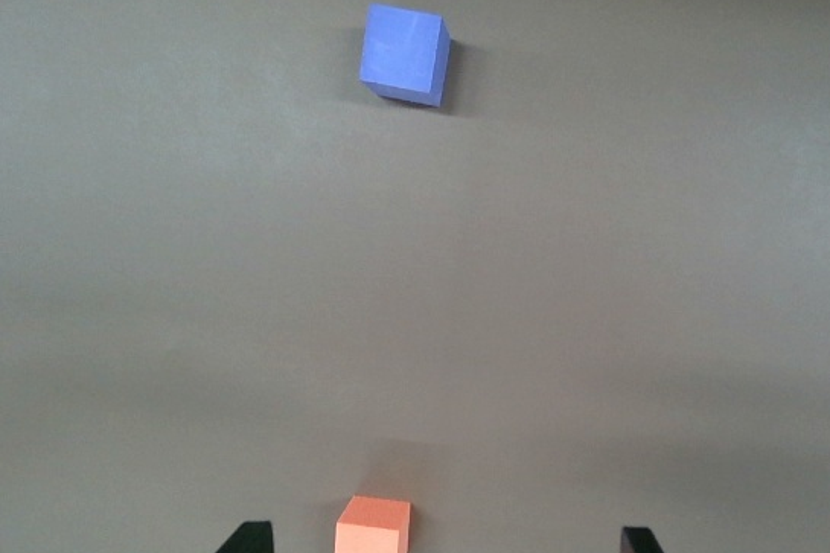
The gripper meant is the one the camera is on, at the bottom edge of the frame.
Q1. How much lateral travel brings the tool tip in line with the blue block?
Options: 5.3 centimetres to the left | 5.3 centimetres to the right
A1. 5.3 centimetres to the left

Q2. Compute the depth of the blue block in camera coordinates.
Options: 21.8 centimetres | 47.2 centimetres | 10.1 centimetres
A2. 47.2 centimetres

